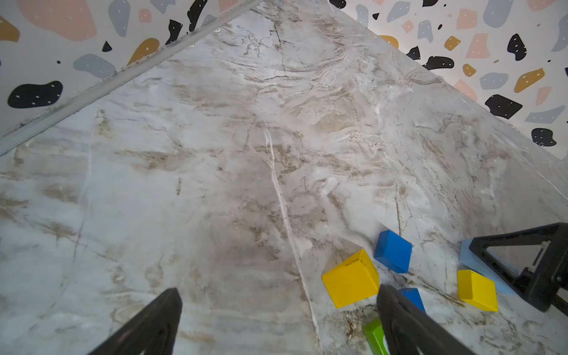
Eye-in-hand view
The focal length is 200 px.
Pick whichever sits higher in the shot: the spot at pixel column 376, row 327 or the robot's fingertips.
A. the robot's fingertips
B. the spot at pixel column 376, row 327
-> A
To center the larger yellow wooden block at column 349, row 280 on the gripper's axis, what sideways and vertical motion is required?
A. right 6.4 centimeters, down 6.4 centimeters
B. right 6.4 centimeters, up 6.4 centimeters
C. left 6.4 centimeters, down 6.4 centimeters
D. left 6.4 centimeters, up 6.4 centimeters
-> A
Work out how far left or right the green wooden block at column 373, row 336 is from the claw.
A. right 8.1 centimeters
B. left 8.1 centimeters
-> A
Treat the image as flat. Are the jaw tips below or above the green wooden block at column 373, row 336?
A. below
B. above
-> B
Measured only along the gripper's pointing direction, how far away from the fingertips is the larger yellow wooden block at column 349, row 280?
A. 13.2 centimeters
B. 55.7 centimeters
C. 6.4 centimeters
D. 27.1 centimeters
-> C
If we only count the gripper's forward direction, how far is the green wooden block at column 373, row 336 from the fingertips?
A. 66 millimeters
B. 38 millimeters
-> B
